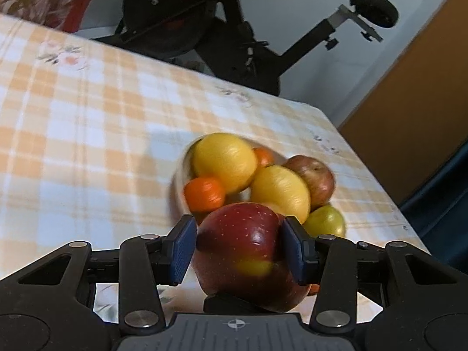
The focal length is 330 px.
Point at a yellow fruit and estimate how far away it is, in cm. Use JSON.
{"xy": [223, 156], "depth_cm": 28.1}
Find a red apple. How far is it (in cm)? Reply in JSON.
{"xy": [314, 172], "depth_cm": 32.6}
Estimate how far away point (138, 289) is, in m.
0.07
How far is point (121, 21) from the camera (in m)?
1.48
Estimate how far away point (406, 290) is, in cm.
6.6
